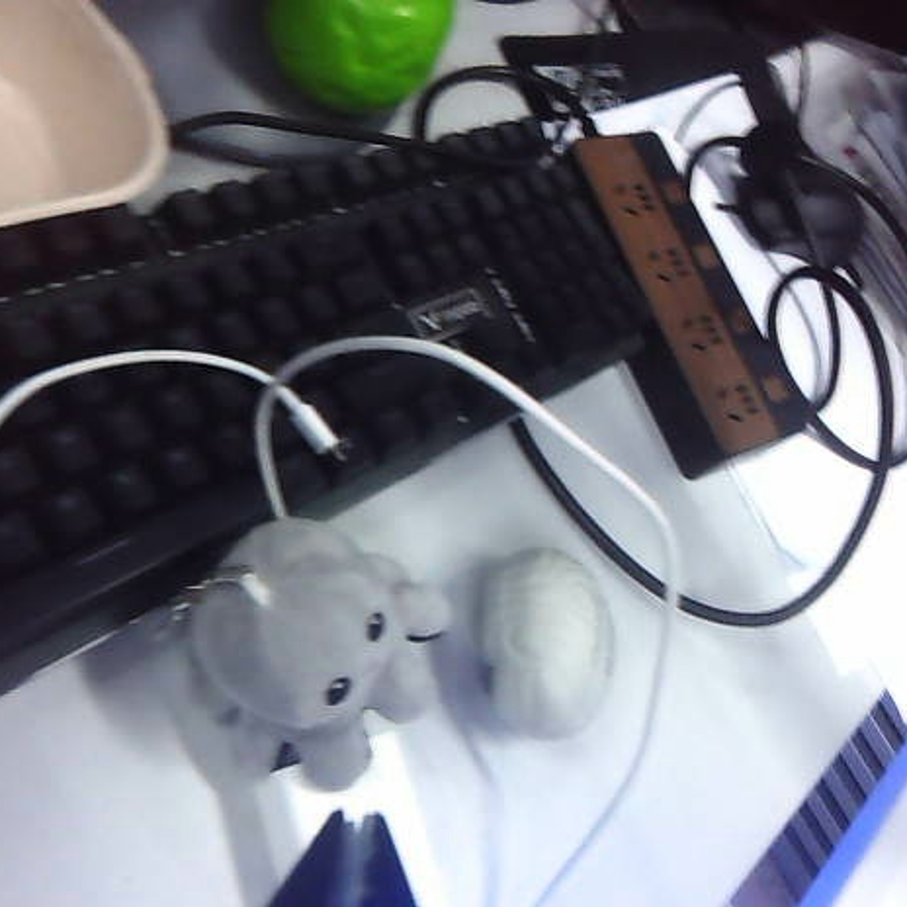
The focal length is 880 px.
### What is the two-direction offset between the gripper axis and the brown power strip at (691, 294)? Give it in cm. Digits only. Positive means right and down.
14.0, 7.0

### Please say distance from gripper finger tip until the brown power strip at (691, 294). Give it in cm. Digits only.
43.4

